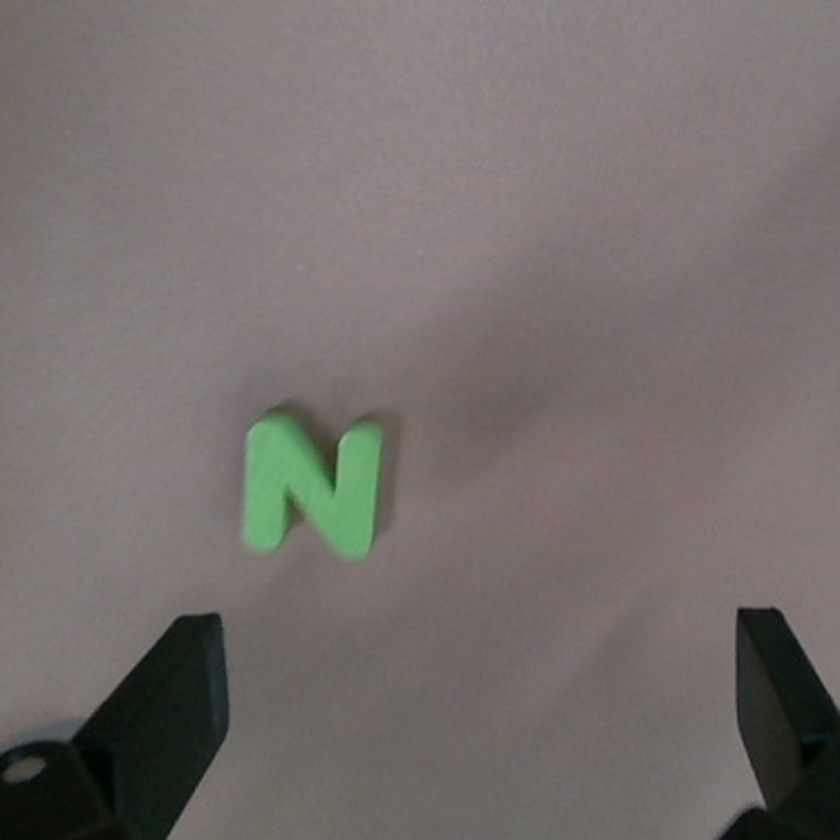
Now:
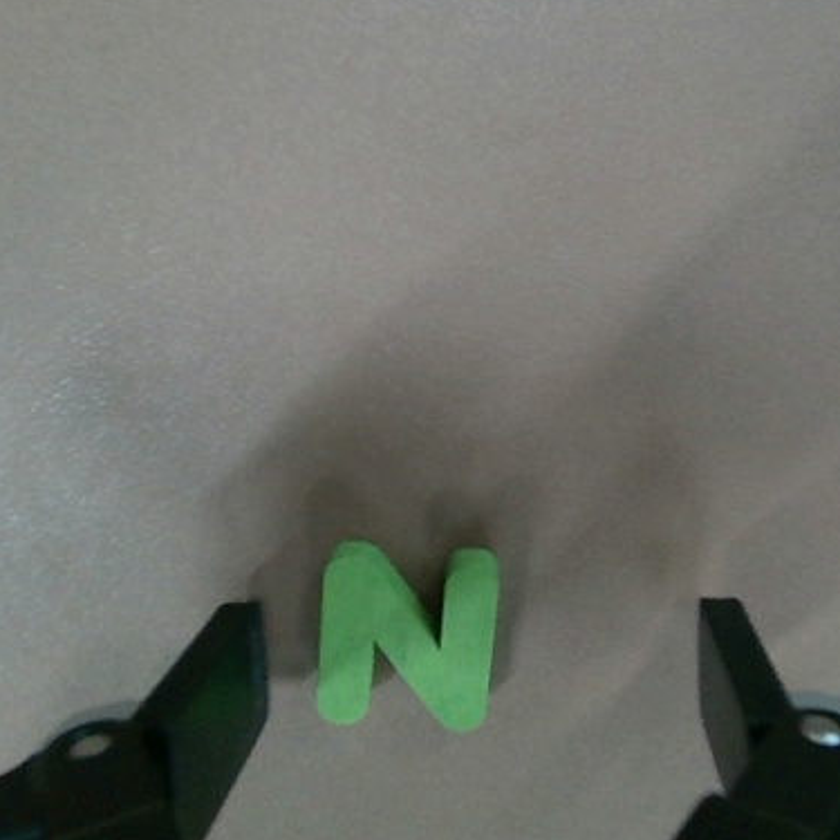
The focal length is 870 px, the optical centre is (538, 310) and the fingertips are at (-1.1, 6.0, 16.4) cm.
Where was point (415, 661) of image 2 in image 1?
[316, 505]
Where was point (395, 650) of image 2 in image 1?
[301, 496]
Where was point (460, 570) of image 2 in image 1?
[352, 440]
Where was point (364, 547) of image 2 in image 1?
[278, 419]
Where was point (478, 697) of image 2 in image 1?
[365, 531]
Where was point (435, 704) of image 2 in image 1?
[333, 535]
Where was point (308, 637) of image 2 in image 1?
[235, 487]
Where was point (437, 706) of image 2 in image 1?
[334, 537]
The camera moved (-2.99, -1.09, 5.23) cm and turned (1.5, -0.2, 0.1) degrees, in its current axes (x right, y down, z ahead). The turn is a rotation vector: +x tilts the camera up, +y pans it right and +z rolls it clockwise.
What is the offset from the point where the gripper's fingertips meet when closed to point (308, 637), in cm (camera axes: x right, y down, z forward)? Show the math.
Match in image 1: (235, 487)
Lens distortion: small
With the camera's turn undone = (235, 487) rotated by (-1.5, 0.2, -0.1) degrees = (237, 511)
Disparity in y = 511 - 637 = -126 px
Pixels from centre = 511 - 310 = 201 px
Depth = (focal length * move down - pixels from centre * move ahead) / disparity = (870 * (-1.09) - 201 * 5.23) / (-126) = (-948.3 - 1051.23) / (-126) = -1999.53 / (-126) = 15.9 cm
Right of the camera = (x - centre x) * depth / focal length = (308 - 538) * 15.9 / 870 = -4.2 cm
Down from the camera = (y - centre y) * depth / focal length = (637 - 310) * 15.9 / 870 = 6.0 cm
Offset = (right, down, depth) - fingertips = (-4.2, 6.0, 15.9) - (-1.1, 6.0, 16.4) = (-3.1, 0.0, -0.5) cm
Between the fingers? maybe
